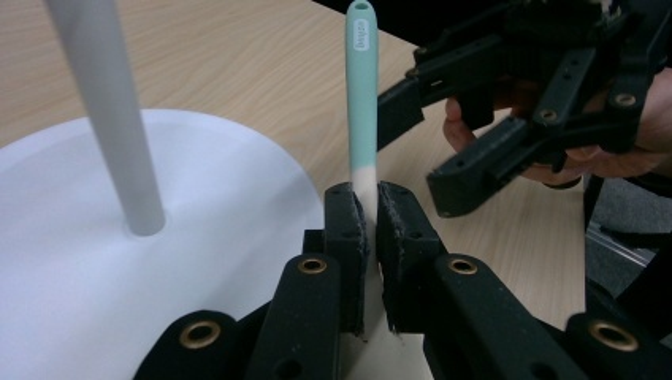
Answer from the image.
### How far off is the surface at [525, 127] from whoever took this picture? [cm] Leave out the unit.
12.7

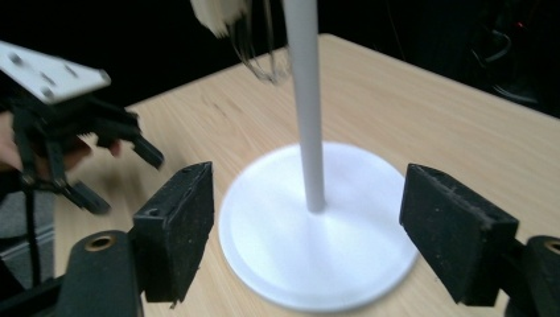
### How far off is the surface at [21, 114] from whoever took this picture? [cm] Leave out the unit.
25.7

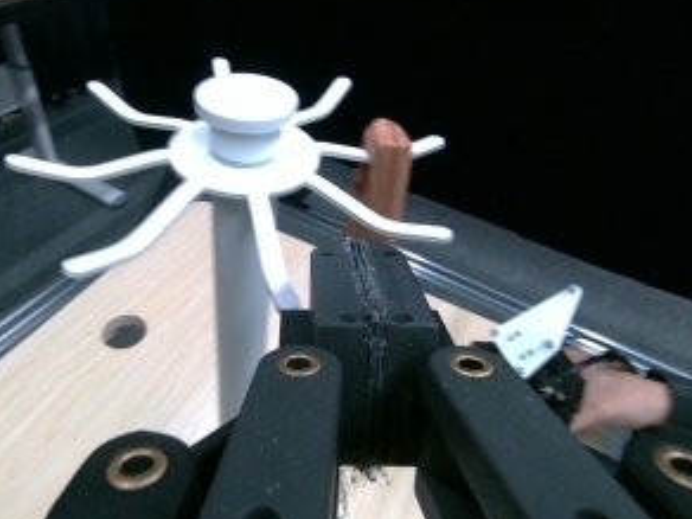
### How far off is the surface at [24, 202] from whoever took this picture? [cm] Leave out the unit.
171.6

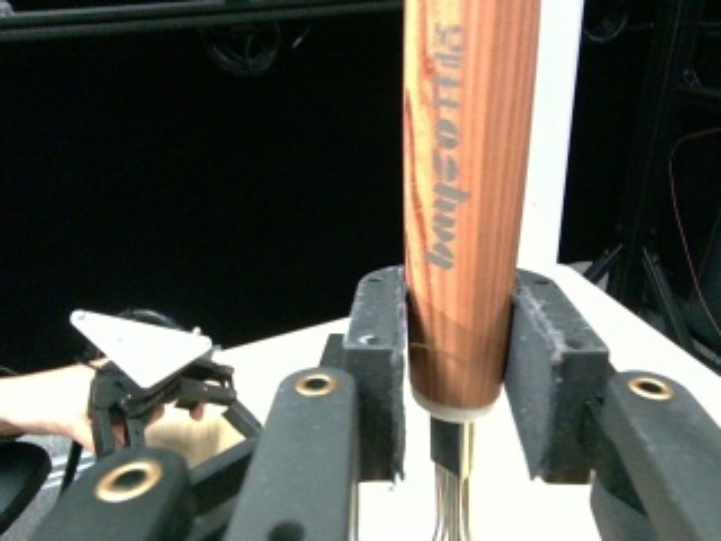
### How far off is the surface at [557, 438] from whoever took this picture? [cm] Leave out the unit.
7.5

